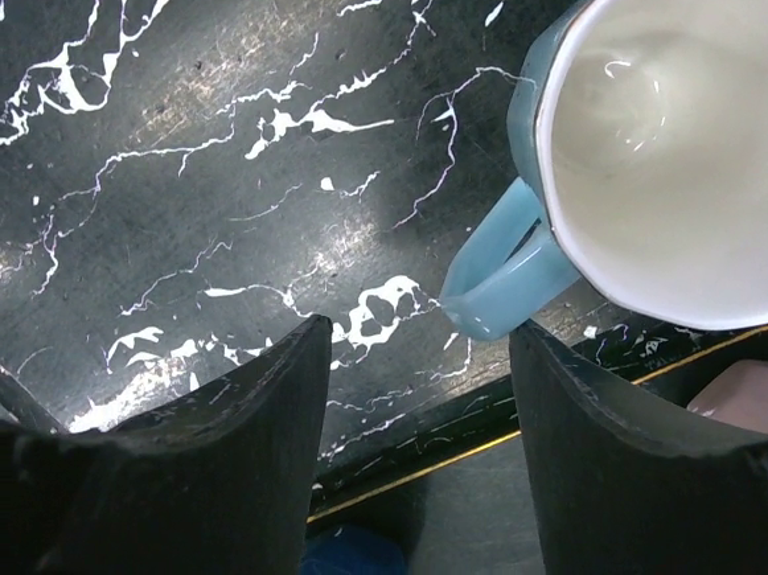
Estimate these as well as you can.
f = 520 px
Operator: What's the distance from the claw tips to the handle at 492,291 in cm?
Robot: approximately 2.5 centimetres
